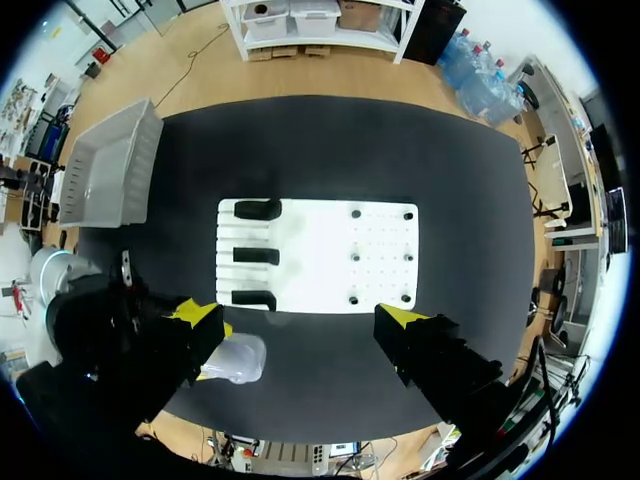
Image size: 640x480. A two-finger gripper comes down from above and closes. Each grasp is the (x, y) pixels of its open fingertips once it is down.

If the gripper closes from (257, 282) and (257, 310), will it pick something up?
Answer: Yes

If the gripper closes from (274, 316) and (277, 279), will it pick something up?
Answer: Yes

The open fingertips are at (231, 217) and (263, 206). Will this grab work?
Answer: No

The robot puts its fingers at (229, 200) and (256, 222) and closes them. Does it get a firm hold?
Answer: No

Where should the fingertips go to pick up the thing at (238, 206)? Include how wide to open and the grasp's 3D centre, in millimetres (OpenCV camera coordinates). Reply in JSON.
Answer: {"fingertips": [[259, 229], [261, 193]], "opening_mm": 50, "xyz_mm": [-64, -30, 285]}

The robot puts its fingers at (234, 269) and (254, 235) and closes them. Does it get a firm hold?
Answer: Yes

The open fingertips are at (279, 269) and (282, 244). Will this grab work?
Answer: Yes

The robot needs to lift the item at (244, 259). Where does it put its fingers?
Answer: [[258, 269], [259, 239]]

